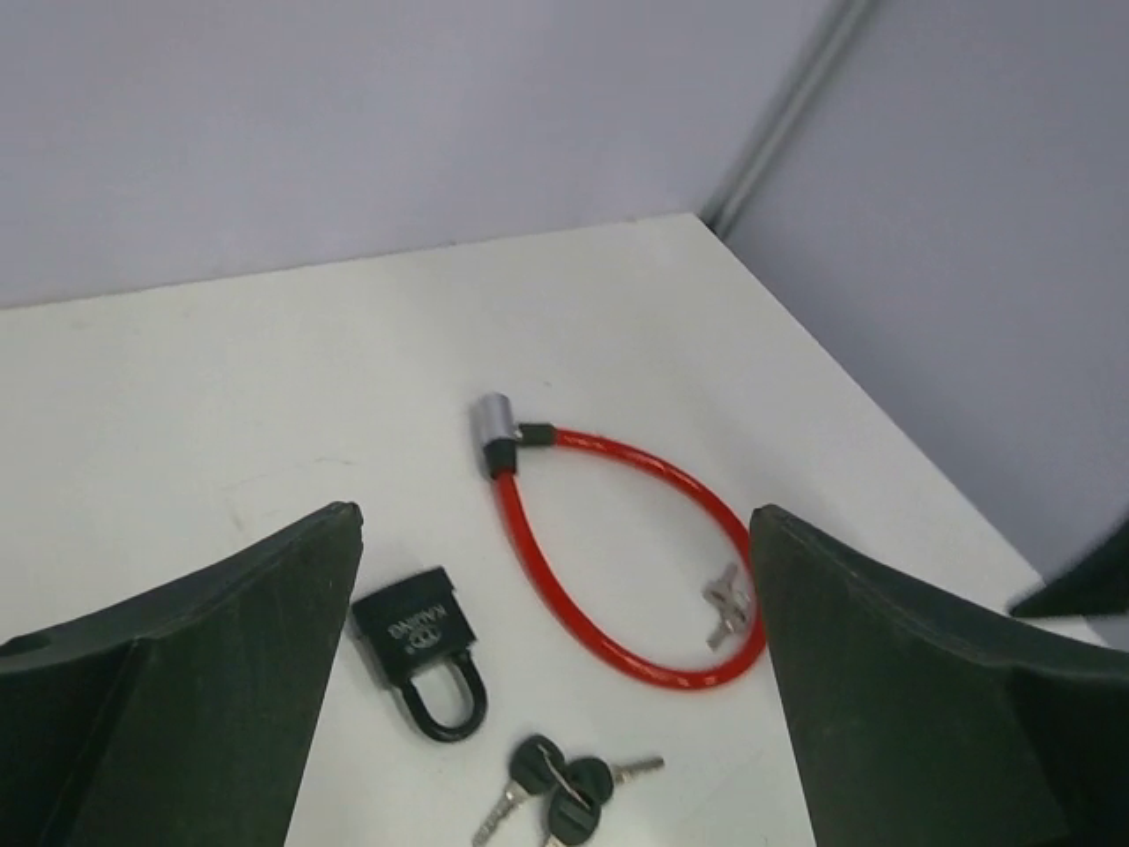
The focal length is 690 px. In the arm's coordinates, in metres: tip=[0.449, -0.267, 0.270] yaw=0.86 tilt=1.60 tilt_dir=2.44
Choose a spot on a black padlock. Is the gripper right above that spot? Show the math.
Black padlock: pixel (413, 625)
Spot straight below the gripper: (356, 800)
Error right in the picture ≈ 0.010 m
Error up in the picture ≈ 0.079 m
Picture right, in the arm's axes = (cos(yaw), sin(yaw)) = (cos(0.86), sin(0.86)) = (0.652, 0.758)
Picture up, in the arm's axes = (-sin(yaw), cos(yaw)) = (-0.758, 0.652)
Move = error right × picture right + error up × picture up = 0.010 × (0.652, 0.758) + 0.079 × (-0.758, 0.652) = (-0.053, 0.059) m
Target = tip + move = (0.449, -0.267) + (-0.053, 0.059) = (0.396, -0.208) m
Distance to move = √((-0.053)² + 0.059²) = 0.079 m
Lined up (within 0.02 m)? 0.079 ≥ 0.02, so no
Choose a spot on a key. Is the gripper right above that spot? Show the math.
Key: pixel (574, 812)
Spot straight below the gripper: (356, 800)
Error right in the picture ≈ 0.106 m
Error up in the picture ≈ 0.001 m
Picture right, in the arm's axes = (cos(yaw), sin(yaw)) = (cos(0.86), sin(0.86)) = (0.652, 0.758)
Picture up, in the arm's axes = (-sin(yaw), cos(yaw)) = (-0.758, 0.652)
Move = error right × picture right + error up × picture up = 0.106 × (0.652, 0.758) + 0.001 × (-0.758, 0.652) = (0.068, 0.081) m
Target = tip + move = (0.449, -0.267) + (0.068, 0.081) = (0.517, -0.186) m
Distance to move = √(0.068² + 0.081²) = 0.106 m
Lined up (within 0.02 m)? 0.106 ≥ 0.02, so no
